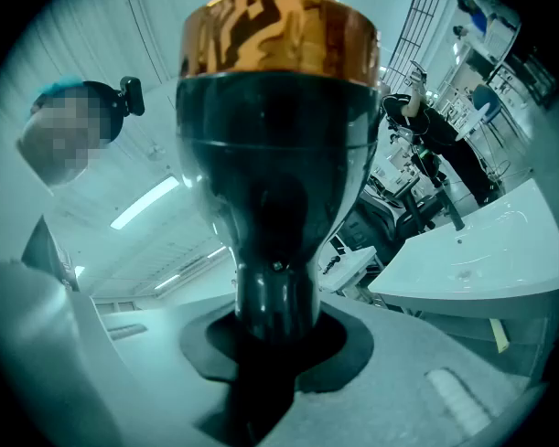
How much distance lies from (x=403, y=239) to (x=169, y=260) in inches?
190.44

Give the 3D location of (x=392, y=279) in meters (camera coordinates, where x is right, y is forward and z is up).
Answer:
(0.492, 0.489, -0.247)

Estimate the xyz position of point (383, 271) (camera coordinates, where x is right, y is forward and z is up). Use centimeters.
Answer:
(51.9, 57.9, -24.4)

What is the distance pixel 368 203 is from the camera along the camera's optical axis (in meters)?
1.072

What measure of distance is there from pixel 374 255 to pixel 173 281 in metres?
5.286

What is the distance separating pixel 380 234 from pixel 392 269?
0.867 m

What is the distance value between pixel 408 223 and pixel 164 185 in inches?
94.55

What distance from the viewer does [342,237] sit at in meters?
1.673

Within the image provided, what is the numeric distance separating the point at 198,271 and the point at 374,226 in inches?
191.86

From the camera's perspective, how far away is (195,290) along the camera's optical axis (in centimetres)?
382.2

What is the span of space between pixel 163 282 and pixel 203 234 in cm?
247.4

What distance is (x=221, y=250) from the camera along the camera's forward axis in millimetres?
4401

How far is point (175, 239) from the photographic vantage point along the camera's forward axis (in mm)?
2776

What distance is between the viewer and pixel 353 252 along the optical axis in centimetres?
120.5

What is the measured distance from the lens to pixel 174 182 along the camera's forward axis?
4.389ft

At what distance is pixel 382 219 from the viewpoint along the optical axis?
42.37 inches

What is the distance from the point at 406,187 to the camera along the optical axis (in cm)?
75.5

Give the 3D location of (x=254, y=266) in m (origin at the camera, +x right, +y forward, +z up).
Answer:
(-0.013, 0.070, -0.022)
